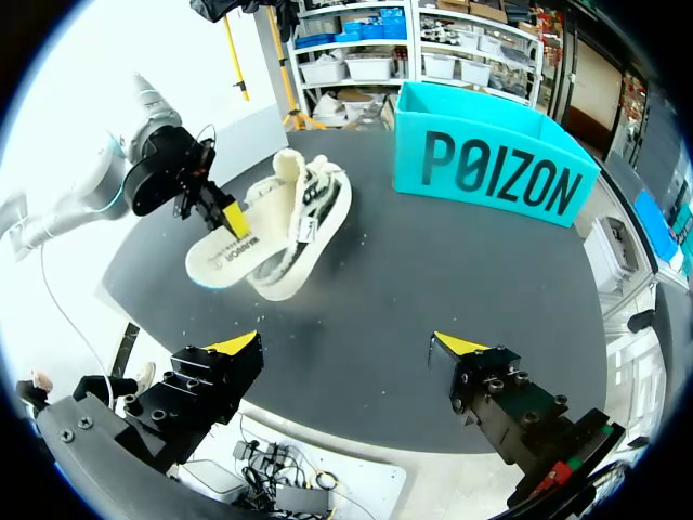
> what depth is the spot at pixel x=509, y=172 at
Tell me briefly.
The camera sees the spot at pixel x=509, y=172 at a depth of 11.2 inches.
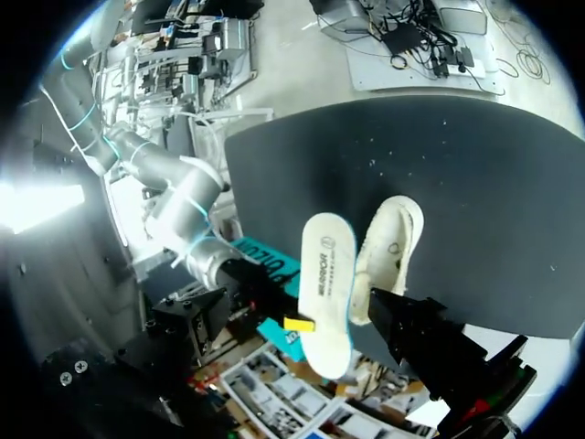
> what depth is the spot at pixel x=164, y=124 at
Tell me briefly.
The camera sees the spot at pixel x=164, y=124 at a depth of 138.8 inches.
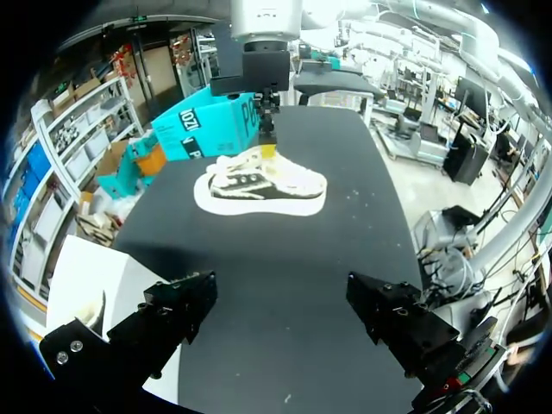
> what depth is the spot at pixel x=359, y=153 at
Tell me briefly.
The camera sees the spot at pixel x=359, y=153 at a depth of 17.7 inches.
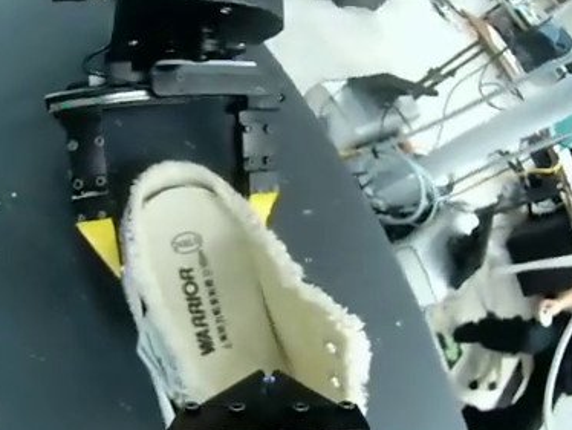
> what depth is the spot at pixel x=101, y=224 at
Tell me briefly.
The camera sees the spot at pixel x=101, y=224 at a depth of 5.6 inches.
